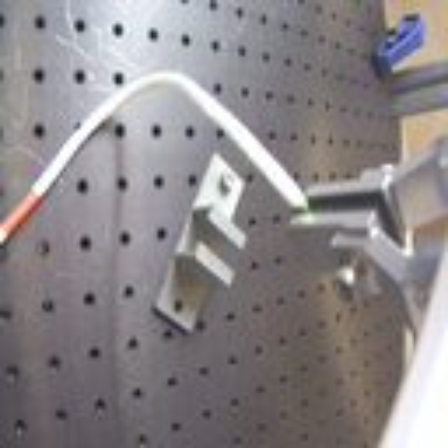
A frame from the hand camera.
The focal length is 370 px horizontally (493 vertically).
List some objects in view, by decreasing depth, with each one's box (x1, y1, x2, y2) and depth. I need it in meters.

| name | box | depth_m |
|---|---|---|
| blue clamp | [374, 14, 424, 77] | 0.375 |
| metal bracket | [154, 154, 245, 332] | 0.217 |

